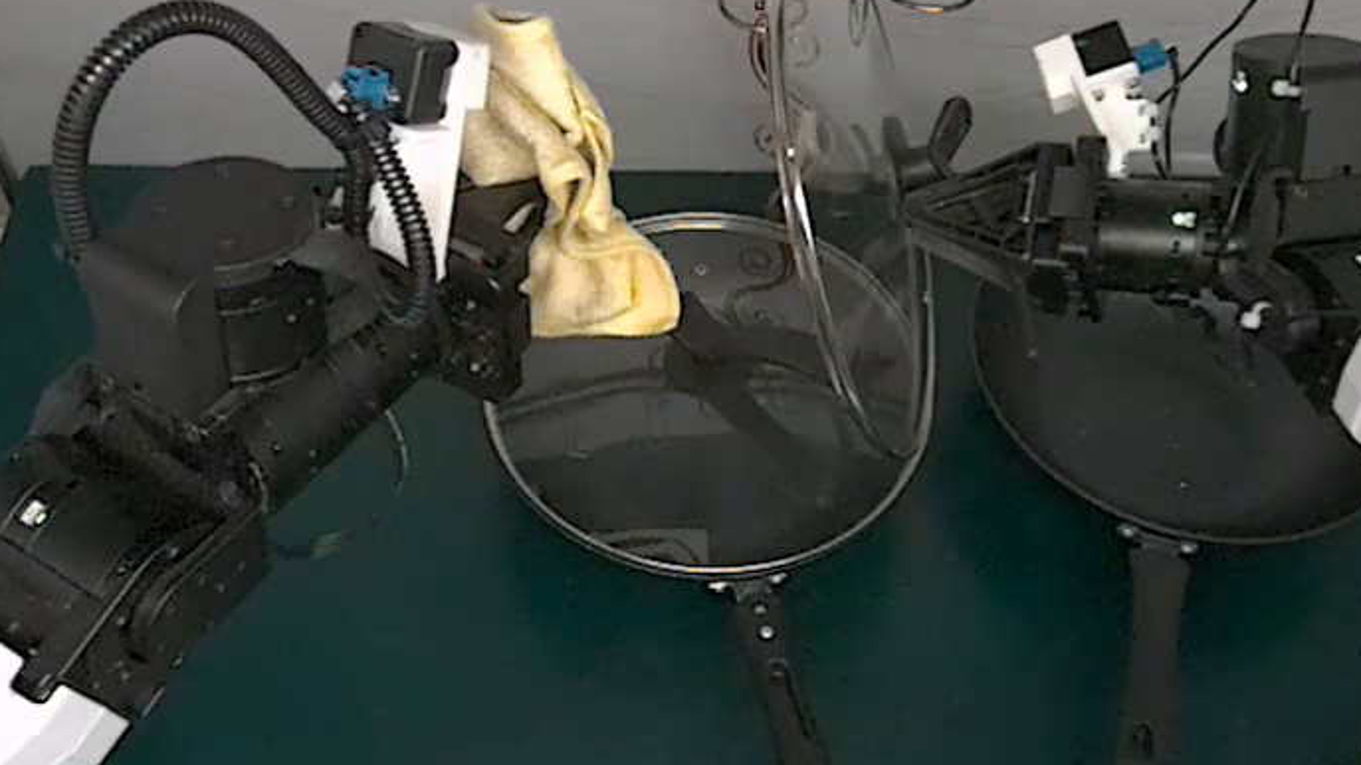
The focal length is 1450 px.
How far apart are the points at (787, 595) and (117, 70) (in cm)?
61.3
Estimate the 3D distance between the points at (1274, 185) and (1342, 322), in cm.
7.8
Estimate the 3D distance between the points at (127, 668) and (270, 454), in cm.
8.2
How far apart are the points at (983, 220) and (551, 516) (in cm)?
34.7
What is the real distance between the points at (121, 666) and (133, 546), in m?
0.038
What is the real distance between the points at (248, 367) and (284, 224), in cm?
4.8
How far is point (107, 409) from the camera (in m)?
0.477
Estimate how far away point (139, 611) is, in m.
0.444
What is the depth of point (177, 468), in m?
0.476
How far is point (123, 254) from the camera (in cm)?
43.8
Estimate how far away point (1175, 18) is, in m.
0.747
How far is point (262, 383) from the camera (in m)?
0.468
